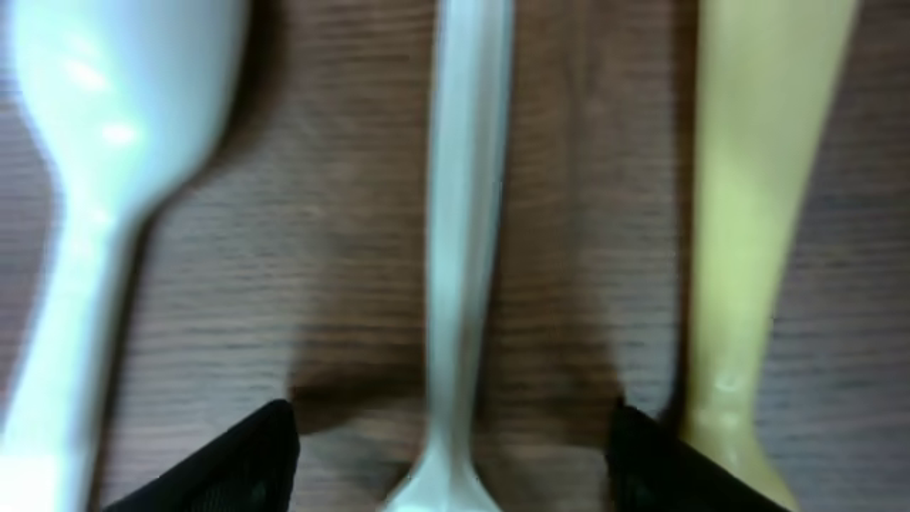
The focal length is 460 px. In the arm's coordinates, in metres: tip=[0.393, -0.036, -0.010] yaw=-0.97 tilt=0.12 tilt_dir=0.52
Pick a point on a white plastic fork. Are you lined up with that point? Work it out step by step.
White plastic fork: pixel (441, 488)
Going straight down, the gripper lands at: (449, 417)
Offset right in the image: about -0.002 m
Offset up in the image: about -0.016 m
Image right, in the arm's axes = (cos(yaw), sin(yaw)) = (cos(-0.97), sin(-0.97)) = (0.565, -0.825)
Image up, in the arm's axes = (-sin(yaw), cos(yaw)) = (0.825, 0.565)
Move = offset right * image right + offset up * image up = -0.002 * (0.565, -0.825) + (-0.016) * (0.825, 0.565) = (-0.014, -0.007) m
New position = tip + move = (0.393, -0.036) + (-0.014, -0.007) = (0.379, -0.043) m
Length of the move = sqrt((-0.014)^2 + (-0.007)^2) = 0.016 m
Lined up (within 0.02 m)? 0.016 < 0.02, so yes
